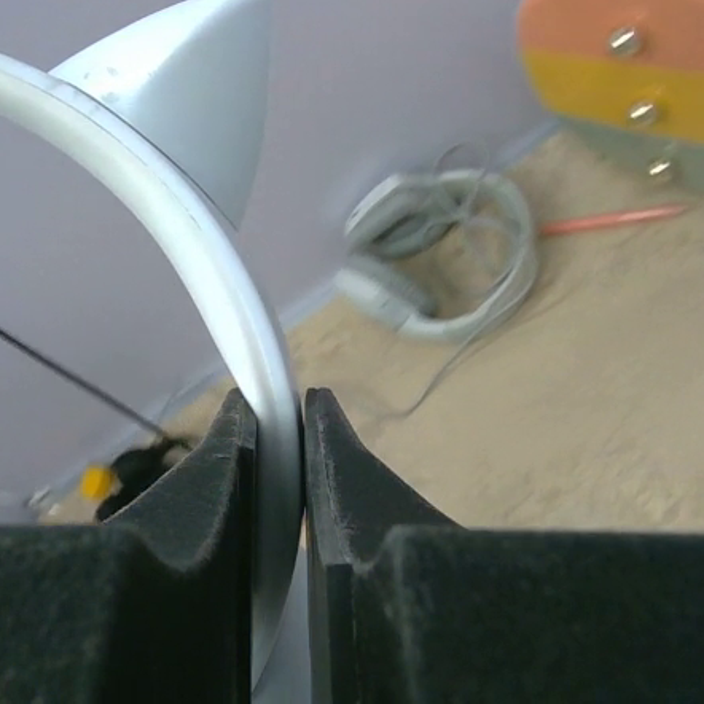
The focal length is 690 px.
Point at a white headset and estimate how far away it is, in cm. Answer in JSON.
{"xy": [414, 206], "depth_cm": 72.2}
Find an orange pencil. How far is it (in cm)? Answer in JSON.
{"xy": [626, 217], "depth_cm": 63.5}
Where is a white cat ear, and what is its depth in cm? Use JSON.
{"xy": [176, 70], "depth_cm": 13.8}
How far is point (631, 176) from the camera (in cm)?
65.5
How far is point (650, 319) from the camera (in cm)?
59.6
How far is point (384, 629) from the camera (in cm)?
3.3
